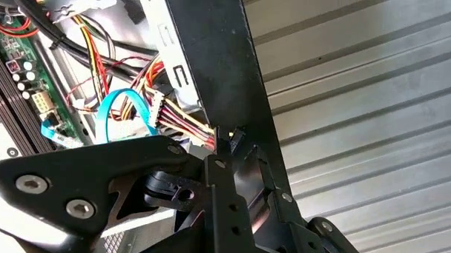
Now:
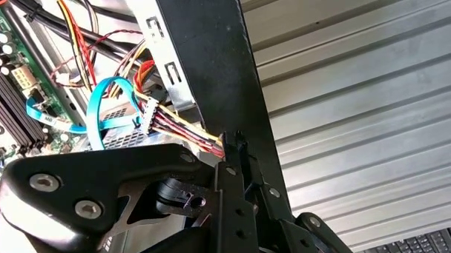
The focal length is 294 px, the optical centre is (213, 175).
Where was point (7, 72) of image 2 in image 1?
[27, 97]
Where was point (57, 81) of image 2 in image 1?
[72, 105]
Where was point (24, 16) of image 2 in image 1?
[50, 47]
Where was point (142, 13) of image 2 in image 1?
[154, 18]
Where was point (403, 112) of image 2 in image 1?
[410, 144]
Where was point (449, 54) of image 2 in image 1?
[450, 88]
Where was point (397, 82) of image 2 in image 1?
[402, 114]
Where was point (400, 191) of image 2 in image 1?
[416, 228]
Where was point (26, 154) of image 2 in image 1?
hidden
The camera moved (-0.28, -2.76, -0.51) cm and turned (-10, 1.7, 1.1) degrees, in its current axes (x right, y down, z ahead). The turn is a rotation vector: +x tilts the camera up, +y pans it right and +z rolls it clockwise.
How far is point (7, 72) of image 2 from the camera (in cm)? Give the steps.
In image 1: (27, 97)
Lens distortion: small
Corrected for the turn = (27, 97) rotated by (10, -1.7, -1.1) degrees = (0, 41)
Disparity in y = 41 − 72 = -31 px
Pixels from centre = 41 − 175 = -134 px
Depth = (focal length × move down − pixels from centre × move ahead) ÷ disparity = (294 × (-2.76) − (-134) × (-0.51)) ÷ (-31) = (-811.44 − 68.34) ÷ (-31) = -879.78 ÷ (-31) = 28.4 cm
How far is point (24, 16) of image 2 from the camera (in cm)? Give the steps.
In image 1: (50, 47)
Lens distortion: small
Corrected for the turn = (50, 47) rotated by (10, -1.7, -1.1) degrees = (18, -19)
Disparity in y = -19 − 16 = -35 px
Pixels from centre = -19 − 175 = -194 px
Depth = (focal length × move down − pixels from centre × move ahead) ÷ disparity = (294 × (-2.76) − (-194) × (-0.51)) ÷ (-35) = (-811.44 − 98.94) ÷ (-35) = -910.38 ÷ (-35) = 26.0 cm
